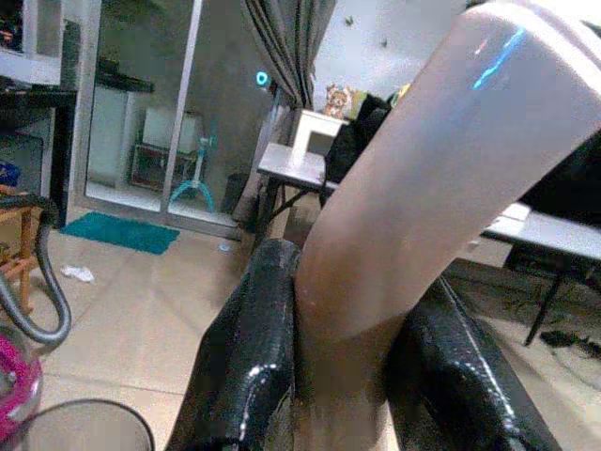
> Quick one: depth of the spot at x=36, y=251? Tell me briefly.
111.5 cm from the camera.
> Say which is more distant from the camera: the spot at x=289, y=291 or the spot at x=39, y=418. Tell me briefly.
My answer is the spot at x=39, y=418.
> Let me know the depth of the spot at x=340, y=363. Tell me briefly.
Depth: 6.7 cm.
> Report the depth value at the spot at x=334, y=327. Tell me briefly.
Its depth is about 6.4 cm.
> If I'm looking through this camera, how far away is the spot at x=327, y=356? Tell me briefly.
That's 6.7 cm.
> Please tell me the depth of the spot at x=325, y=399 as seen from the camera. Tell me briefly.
It's roughly 7.2 cm from the lens.
